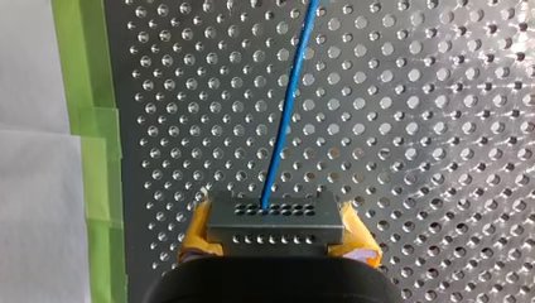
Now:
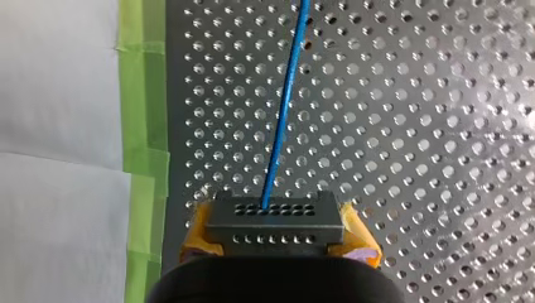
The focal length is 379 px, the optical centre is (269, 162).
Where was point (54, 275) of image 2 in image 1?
[13, 254]
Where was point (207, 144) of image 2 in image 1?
[158, 96]
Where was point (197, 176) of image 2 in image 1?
[151, 132]
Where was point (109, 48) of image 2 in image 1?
out of view
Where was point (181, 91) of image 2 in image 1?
[124, 39]
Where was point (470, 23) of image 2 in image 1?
out of view
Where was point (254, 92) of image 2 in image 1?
[203, 34]
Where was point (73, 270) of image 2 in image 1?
[32, 246]
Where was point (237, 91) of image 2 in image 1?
[185, 34]
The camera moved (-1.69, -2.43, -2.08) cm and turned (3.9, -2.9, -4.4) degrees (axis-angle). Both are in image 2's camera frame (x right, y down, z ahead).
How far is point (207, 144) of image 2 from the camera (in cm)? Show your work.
Match in image 1: (158, 96)
Lens distortion: small
Without the rotation = (158, 96) rotated by (-3.9, 2.9, 4.4) degrees = (184, 116)
Shift in y = 116 - 144 = -28 px
Pixels from centre = 116 - 162 = -46 px
Depth = (focal length * move down - pixels from centre * move ahead) / shift = (379 * (-2.43) - (-46) * (-2.08)) / (-28) = (-920.97 - 95.68) / (-28) = -1016.65 / (-28) = 36.3 cm
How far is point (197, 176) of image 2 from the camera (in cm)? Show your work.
Match in image 1: (151, 132)
Lens distortion: small
Without the rotation = (151, 132) rotated by (-3.9, 2.9, 4.4) degrees = (174, 150)
Shift in y = 150 - 176 = -26 px
Pixels from centre = 150 - 162 = -12 px
Depth = (focal length * move down - pixels from centre * move ahead) / shift = (379 * (-2.43) - (-12) * (-2.08)) / (-26) = (-920.97 - 24.96) / (-26) = -945.93 / (-26) = 36.4 cm
